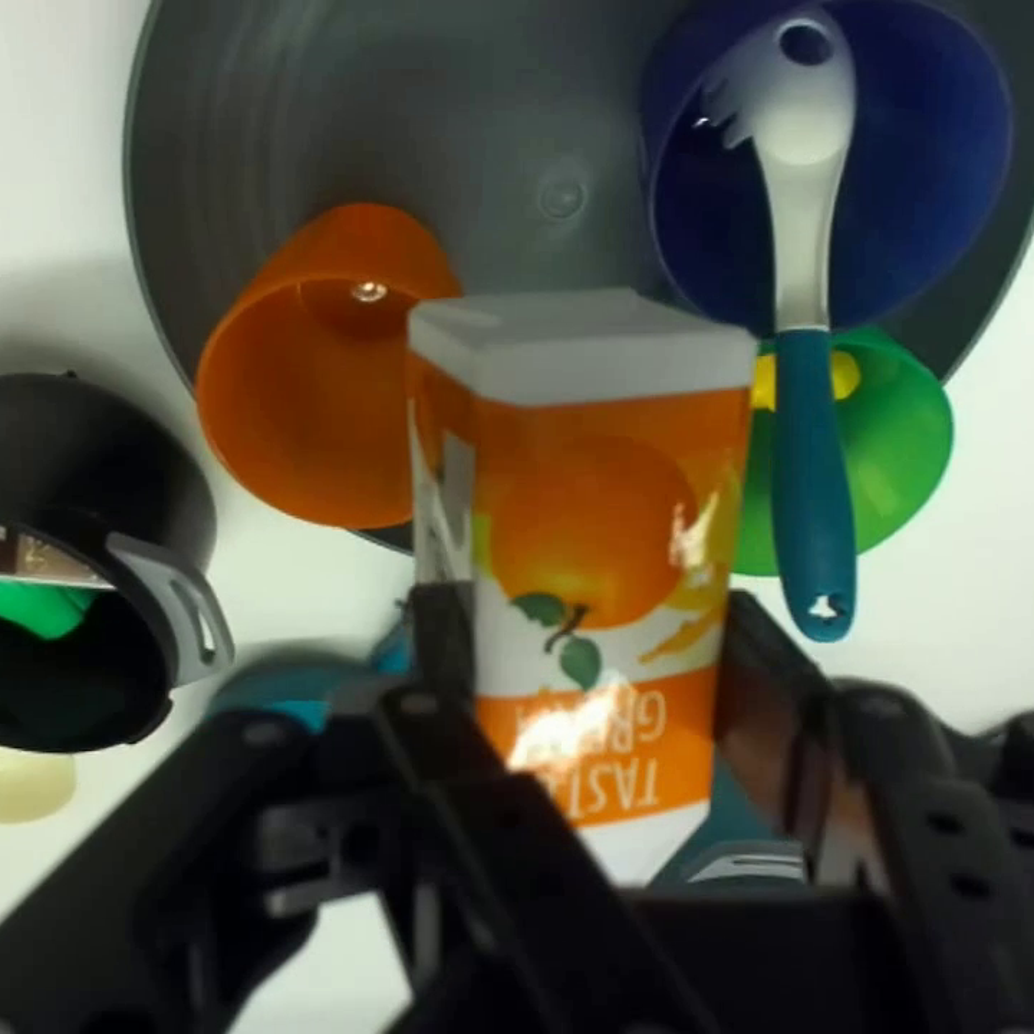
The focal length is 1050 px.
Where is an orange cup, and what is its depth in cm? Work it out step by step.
Location: (297, 389)
Edge pixels: (288, 513), (356, 204)
Size in pixels = sqrt((356 - 288)**2 + (513 - 204)**2) = 316 px
Real size ~ 9.3 cm
Depth = focal length * real size / size in pixels = 1050 * 9.3 / 316 = 30.9 cm
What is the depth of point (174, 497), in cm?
35.2
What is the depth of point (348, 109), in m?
0.309
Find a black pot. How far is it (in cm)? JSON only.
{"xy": [42, 457], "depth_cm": 32.4}
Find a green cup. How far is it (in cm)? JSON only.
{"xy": [898, 411], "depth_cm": 28.0}
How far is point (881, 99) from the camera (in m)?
0.262
